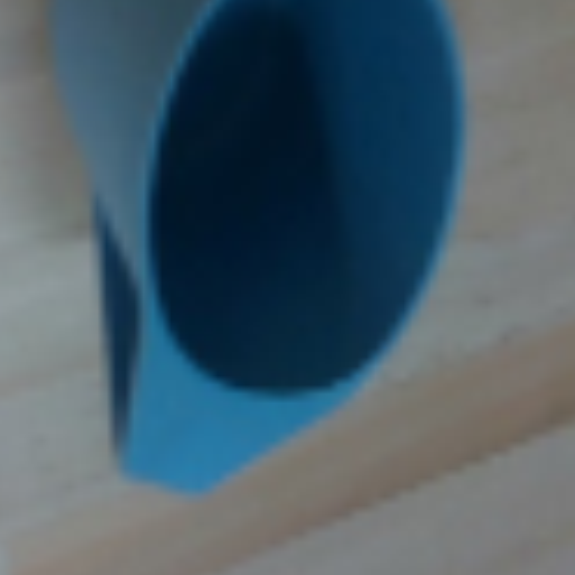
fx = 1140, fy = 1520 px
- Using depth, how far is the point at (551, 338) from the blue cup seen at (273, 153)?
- 15.0 cm.
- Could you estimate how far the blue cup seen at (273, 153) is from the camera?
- 34.5 cm.
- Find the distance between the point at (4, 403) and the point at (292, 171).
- 10.8 cm.
